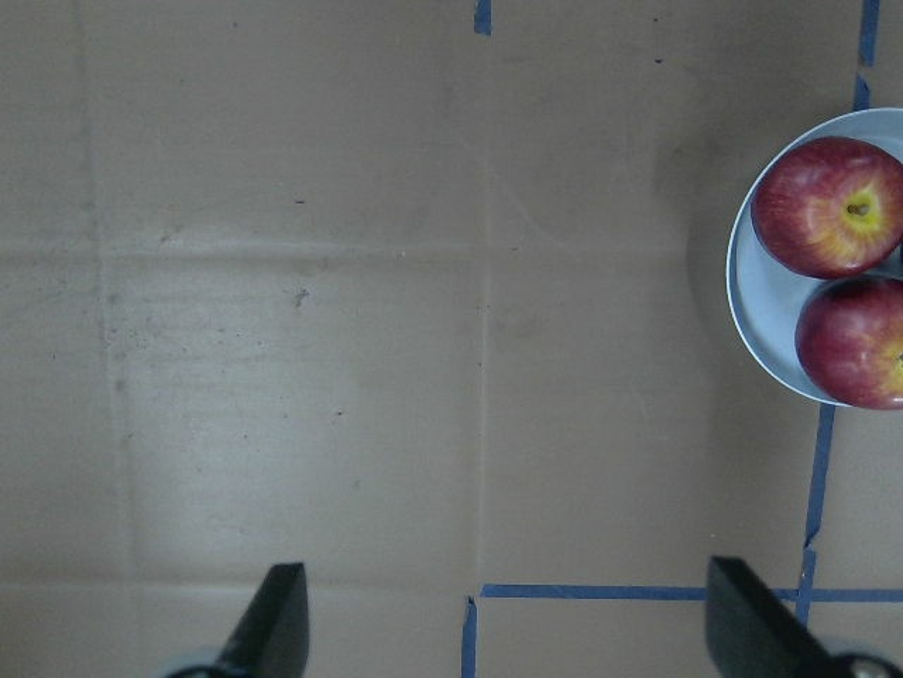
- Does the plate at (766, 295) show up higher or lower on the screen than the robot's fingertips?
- The plate at (766, 295) is higher in the photo.
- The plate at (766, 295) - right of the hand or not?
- Yes.
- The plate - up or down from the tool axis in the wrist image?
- Up from the camera's view.
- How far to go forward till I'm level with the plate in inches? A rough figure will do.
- Roughly 10 inches.
